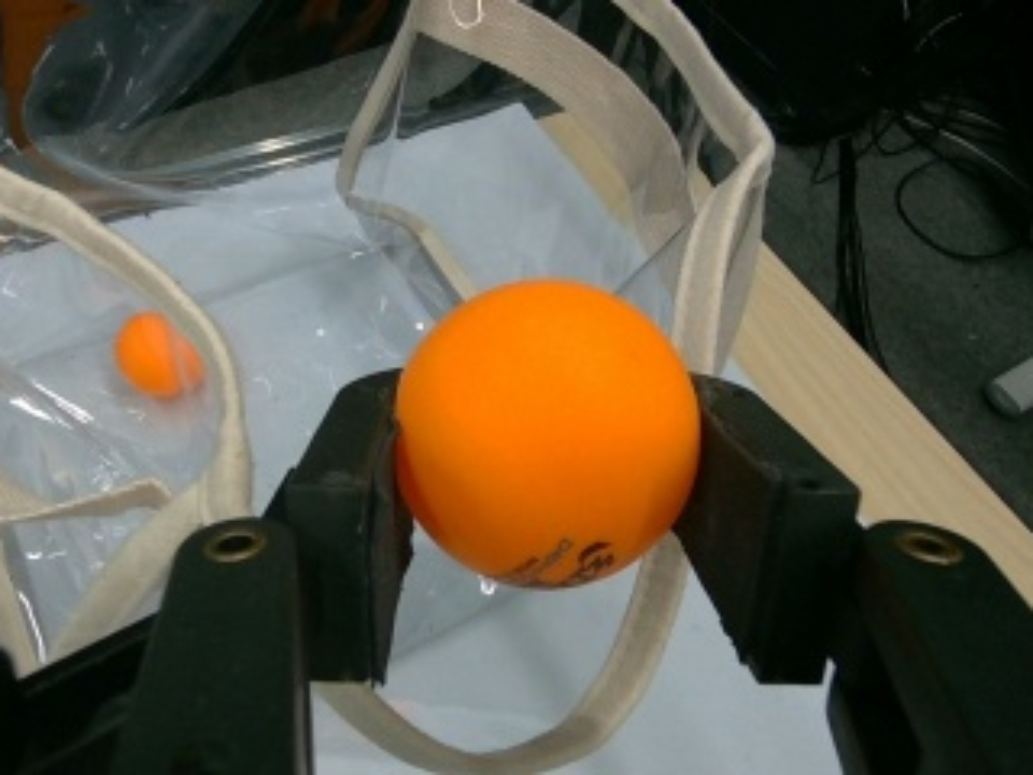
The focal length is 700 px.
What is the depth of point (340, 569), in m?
0.071
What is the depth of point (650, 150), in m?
0.233
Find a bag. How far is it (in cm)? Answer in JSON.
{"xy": [392, 234], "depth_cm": 38.4}
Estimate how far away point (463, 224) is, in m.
0.406
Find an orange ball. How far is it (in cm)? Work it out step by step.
Position in the image: (159, 360)
Edge pixels: (122, 326), (186, 390)
Apparent size = sqrt((186 - 122)**2 + (390 - 326)**2) = 91 px
True size ~ 3.9 cm
Distance from the camera = focal length * true size / apparent size = 700 * 3.9 / 91 = 30.0 cm
